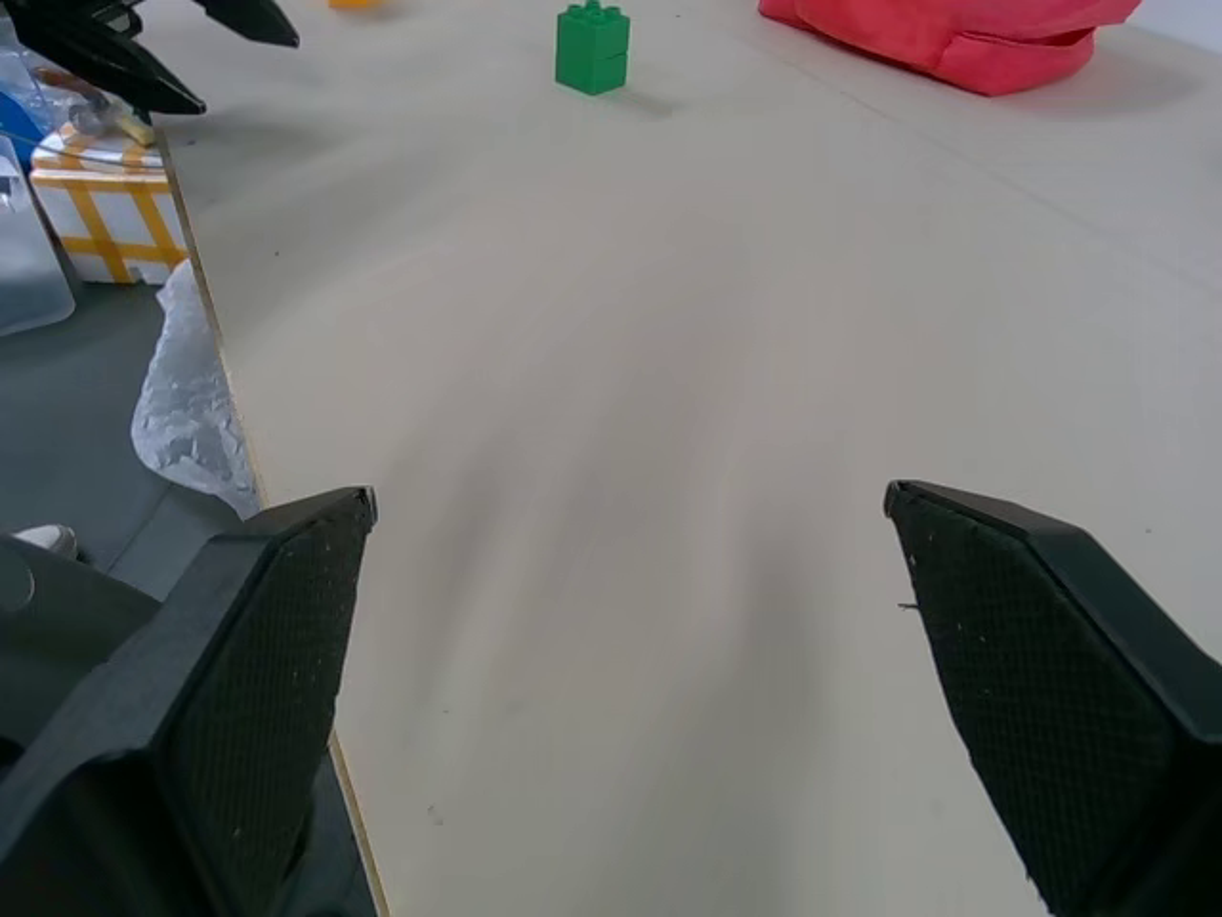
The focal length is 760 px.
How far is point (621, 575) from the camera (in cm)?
19.1
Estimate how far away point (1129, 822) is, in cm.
6.0
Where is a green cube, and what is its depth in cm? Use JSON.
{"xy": [590, 48], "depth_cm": 41.7}
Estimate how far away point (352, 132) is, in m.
0.372
